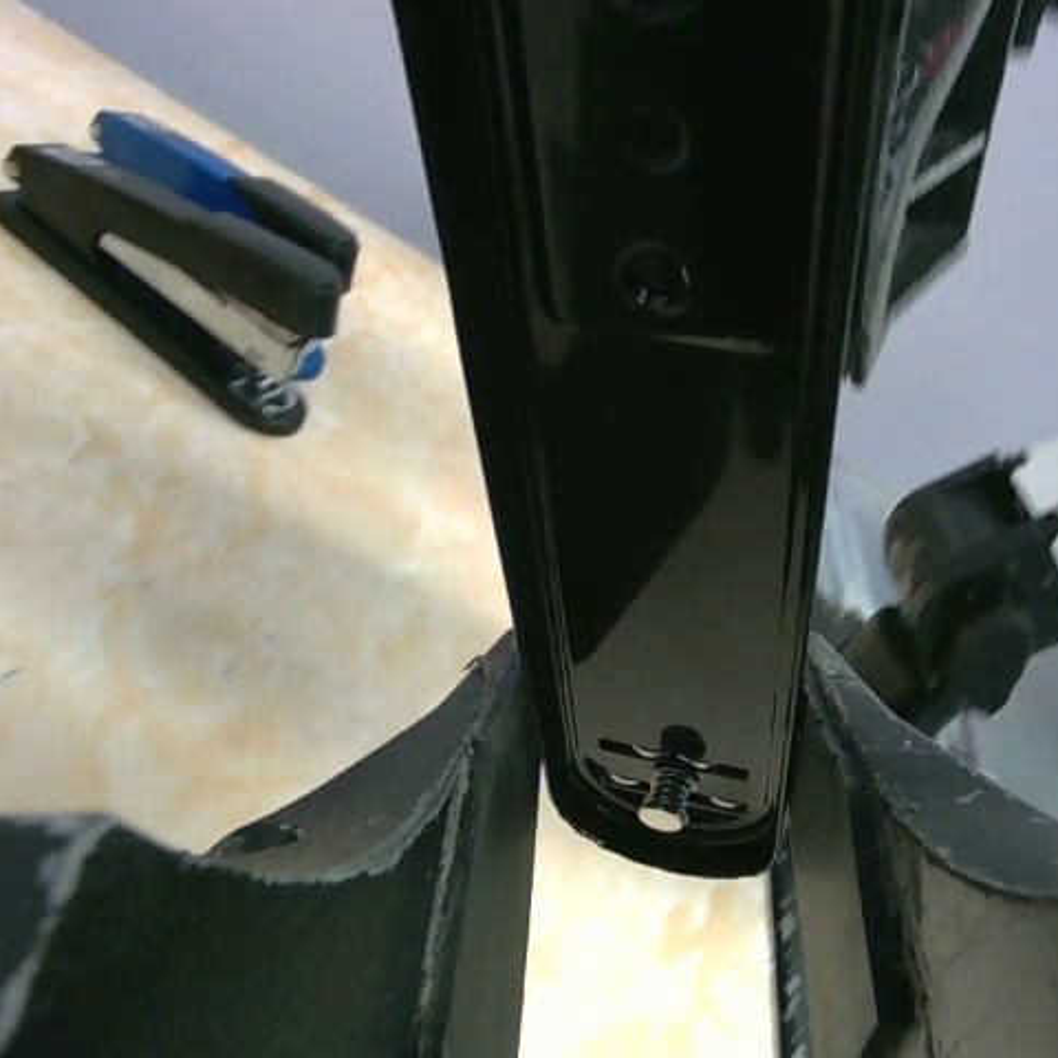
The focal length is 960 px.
Prompt: Along the viewing direction, how far away is the stapler at (206, 254)? (in centimeters) Answer in a sentence.
Response: The stapler at (206, 254) lies at roughly 37.2 cm from the camera.

